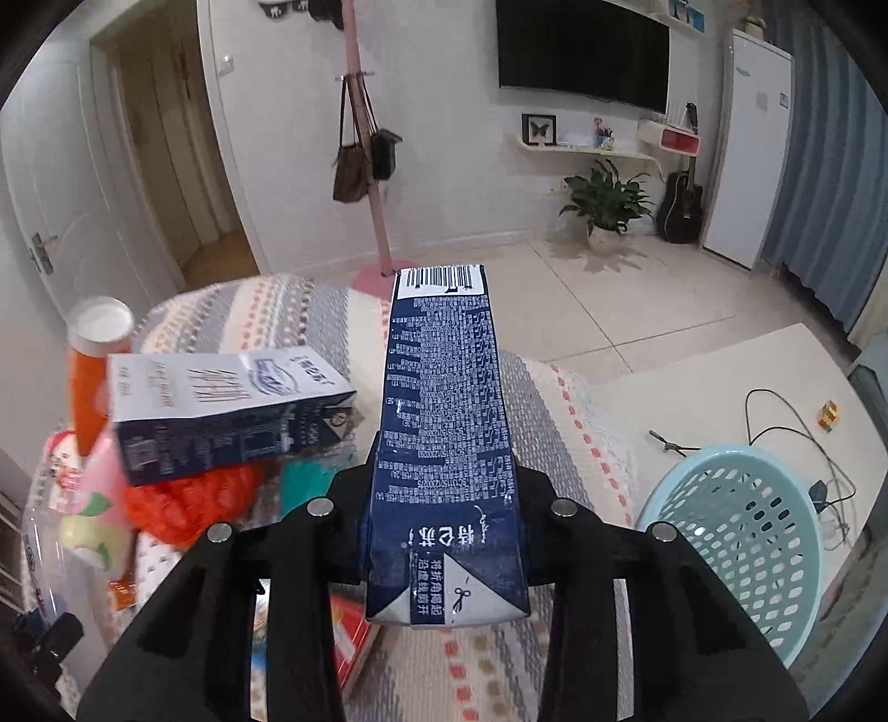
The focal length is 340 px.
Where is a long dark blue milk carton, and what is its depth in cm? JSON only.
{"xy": [445, 522], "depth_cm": 7.2}
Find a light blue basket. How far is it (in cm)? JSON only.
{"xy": [716, 495], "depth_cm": 26.9}
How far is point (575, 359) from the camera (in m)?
1.213
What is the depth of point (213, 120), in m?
1.011
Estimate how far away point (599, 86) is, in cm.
118.3
